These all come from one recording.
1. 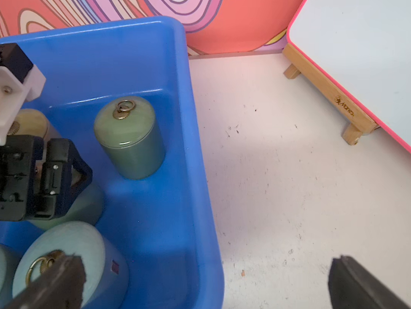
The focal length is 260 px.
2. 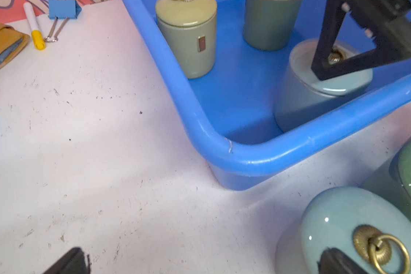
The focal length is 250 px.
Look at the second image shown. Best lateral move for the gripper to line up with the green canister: right.
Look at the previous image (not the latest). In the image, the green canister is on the left.
